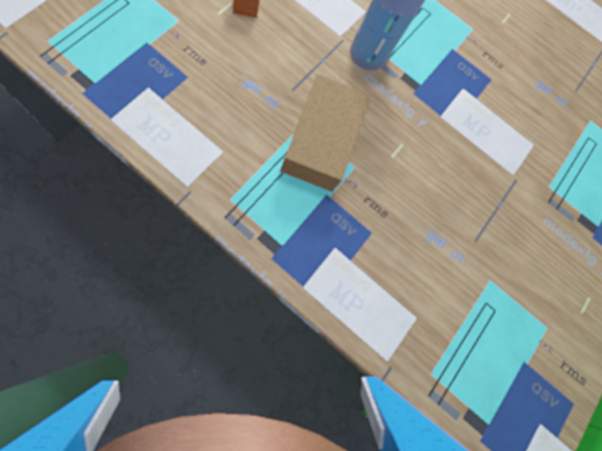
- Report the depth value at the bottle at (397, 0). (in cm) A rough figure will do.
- About 40cm from the camera.
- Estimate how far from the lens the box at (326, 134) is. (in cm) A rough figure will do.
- It's 43cm away.
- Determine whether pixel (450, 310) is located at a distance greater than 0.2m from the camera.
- Yes
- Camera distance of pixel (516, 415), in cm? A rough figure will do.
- Around 45cm.
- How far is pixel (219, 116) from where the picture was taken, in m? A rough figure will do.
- Roughly 0.46m from the viewpoint.
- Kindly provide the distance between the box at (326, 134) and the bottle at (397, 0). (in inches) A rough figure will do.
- The distance is about 6in.
